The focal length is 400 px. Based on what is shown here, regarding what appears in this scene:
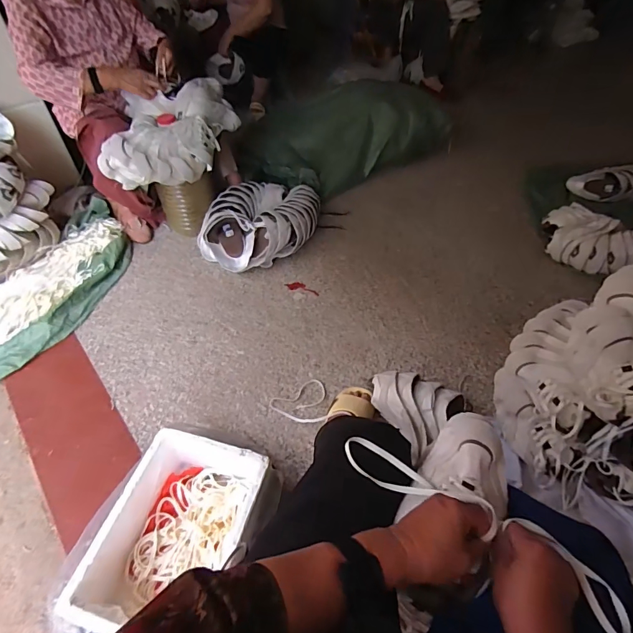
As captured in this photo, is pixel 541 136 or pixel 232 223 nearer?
pixel 232 223

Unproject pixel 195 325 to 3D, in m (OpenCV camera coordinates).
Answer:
(-0.377, 0.028, 1.256)

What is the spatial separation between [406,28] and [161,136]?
1758 millimetres

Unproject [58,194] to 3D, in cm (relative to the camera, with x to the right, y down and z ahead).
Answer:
(-97.4, -45.9, 151.5)

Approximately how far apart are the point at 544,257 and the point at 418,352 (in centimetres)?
64.8

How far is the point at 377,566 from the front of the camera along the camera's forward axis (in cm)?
35.8

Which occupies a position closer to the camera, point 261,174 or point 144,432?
point 144,432

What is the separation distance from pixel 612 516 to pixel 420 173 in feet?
4.700

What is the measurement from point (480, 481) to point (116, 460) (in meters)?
0.851

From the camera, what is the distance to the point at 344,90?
5.503ft

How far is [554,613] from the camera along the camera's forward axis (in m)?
0.360

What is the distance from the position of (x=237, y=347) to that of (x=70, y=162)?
3.496 feet

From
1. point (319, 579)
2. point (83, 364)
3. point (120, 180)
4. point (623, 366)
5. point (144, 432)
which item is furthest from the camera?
point (120, 180)

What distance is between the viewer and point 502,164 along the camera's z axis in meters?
1.817

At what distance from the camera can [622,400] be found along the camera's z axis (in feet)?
2.286

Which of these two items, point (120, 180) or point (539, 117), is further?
point (539, 117)

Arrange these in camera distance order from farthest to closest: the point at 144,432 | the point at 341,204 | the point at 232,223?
the point at 341,204, the point at 232,223, the point at 144,432

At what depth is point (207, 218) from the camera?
141.9 cm

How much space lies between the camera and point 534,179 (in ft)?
5.743

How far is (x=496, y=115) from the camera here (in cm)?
201.2

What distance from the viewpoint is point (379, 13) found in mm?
2259

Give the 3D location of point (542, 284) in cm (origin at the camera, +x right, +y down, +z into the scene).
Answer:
(74.5, -10.6, 132.6)

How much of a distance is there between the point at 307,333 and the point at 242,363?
0.216 m
